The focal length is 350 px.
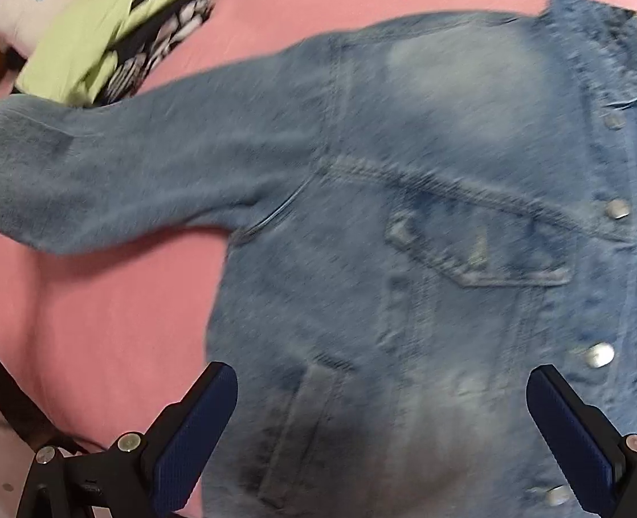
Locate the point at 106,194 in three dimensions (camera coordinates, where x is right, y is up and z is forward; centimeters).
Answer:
(-24.4, 7.3, 33.9)

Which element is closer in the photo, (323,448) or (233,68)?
(323,448)

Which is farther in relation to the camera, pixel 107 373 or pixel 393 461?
pixel 107 373

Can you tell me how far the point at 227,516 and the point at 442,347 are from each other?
236 mm

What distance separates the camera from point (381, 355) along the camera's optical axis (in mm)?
243

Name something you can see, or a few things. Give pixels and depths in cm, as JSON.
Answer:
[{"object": "denim jacket", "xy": [480, 231], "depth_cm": 24.1}]

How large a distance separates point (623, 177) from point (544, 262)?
0.12 meters

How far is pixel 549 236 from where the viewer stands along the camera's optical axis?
22.2cm

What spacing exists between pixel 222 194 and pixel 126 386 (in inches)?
8.55

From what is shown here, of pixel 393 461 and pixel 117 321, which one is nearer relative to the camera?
pixel 393 461

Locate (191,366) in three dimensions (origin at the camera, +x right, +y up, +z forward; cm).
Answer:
(-11.4, -9.1, 28.2)

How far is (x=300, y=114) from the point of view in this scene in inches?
11.68

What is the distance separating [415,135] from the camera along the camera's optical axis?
267mm

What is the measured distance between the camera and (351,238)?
10.32 inches

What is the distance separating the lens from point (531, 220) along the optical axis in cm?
22.8

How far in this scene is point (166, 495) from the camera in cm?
6.4

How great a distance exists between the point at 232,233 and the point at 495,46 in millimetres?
307

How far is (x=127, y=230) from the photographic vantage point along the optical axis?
32.2cm
